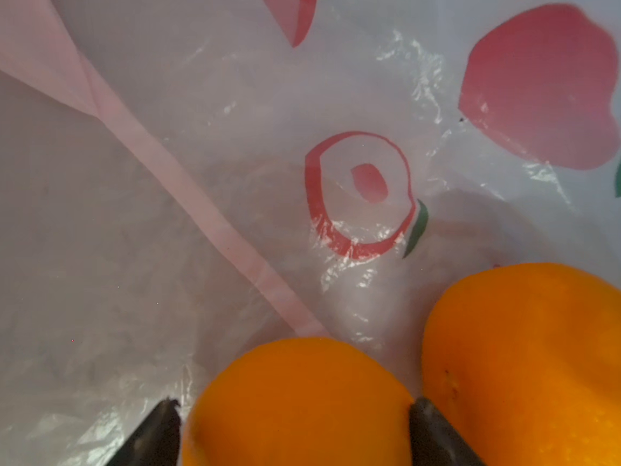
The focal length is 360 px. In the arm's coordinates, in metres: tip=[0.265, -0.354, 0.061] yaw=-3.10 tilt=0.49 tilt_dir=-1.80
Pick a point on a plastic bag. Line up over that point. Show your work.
Plastic bag: at (277, 39)
Where the gripper would land: (292, 423)
Offset right in the image ≈ 0.001 m
Offset up in the image ≈ 0.111 m
Image right, in the arm's axes = (cos(yaw), sin(yaw)) = (cos(-3.10), sin(-3.10)) = (-0.999, -0.042)
Image up, in the arm's axes = (-sin(yaw), cos(yaw)) = (0.042, -0.999)
Move = offset right × image right + offset up × image up = 0.001 × (-0.999, -0.042) + 0.111 × (0.042, -0.999) = (0.004, -0.111) m
Goal = tip + move = (0.265, -0.354) + (0.004, -0.111) = (0.269, -0.465) m
Length of the move = √(0.004² + (-0.111)²) = 0.111 m
Lined up before moving (within 0.02 m)? 0.111 ≥ 0.02, so no
